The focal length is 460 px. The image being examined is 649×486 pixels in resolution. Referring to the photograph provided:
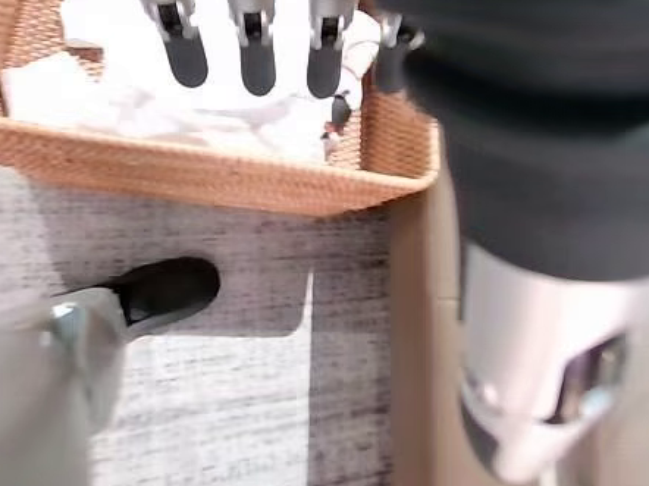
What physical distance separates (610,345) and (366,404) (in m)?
0.554

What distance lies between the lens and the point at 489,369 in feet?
0.318

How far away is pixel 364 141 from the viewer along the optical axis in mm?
523

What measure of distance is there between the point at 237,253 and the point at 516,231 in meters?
0.523

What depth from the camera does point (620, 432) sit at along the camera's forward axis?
33.7 cm

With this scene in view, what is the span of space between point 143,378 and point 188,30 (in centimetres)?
47.0

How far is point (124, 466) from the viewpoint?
0.512 metres

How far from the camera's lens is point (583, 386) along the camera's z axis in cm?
9.0

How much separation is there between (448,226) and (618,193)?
357mm

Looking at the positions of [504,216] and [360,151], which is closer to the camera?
[504,216]

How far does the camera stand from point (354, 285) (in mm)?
623

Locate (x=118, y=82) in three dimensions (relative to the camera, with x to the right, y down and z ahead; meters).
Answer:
(-0.174, -0.136, 0.378)

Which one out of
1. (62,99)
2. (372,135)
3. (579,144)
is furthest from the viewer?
(372,135)

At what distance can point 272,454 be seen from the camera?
22.23 inches

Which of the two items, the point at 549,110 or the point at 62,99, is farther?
the point at 62,99

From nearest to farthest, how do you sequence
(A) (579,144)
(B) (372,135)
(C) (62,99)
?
1. (A) (579,144)
2. (C) (62,99)
3. (B) (372,135)

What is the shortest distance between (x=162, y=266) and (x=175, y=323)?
7.2 centimetres

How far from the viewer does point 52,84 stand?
0.406 meters

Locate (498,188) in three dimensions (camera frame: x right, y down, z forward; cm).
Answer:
(2.8, -0.9, 7.5)

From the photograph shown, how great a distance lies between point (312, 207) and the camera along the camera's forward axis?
51.0 cm

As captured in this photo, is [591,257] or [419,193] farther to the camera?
[419,193]

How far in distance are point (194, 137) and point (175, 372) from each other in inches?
11.56

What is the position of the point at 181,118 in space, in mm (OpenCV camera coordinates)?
(-122, -107, 383)
